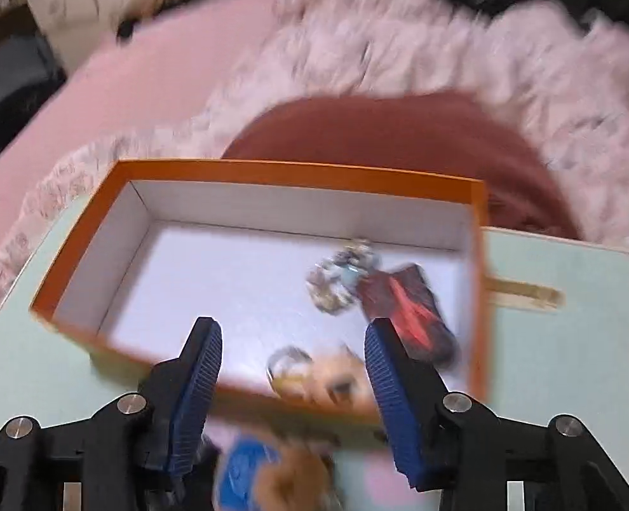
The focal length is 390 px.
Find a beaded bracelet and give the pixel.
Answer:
(344, 278)

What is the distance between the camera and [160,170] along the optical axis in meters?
0.244

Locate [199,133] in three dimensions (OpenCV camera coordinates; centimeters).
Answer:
(-15.2, -16.3, 48.9)

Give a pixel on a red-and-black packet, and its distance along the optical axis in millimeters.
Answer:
(410, 306), 201 millimeters

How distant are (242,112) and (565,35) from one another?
67.8 cm

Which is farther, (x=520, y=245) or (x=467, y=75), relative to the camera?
(x=467, y=75)

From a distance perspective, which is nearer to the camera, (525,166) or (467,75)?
(525,166)

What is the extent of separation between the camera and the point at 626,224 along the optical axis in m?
0.390

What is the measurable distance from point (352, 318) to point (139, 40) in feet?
3.827

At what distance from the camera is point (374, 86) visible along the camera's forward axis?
49.6cm

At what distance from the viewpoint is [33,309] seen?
186 mm

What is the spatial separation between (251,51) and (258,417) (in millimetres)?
773

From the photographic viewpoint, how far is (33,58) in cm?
121.2

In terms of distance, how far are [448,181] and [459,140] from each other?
0.349 feet

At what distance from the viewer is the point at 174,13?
1.072 metres

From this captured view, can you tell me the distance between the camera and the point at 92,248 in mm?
236

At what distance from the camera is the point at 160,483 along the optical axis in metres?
0.061

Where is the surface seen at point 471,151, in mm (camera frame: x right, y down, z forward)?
(122, -78, 277)

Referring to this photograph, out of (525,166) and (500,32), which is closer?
(525,166)
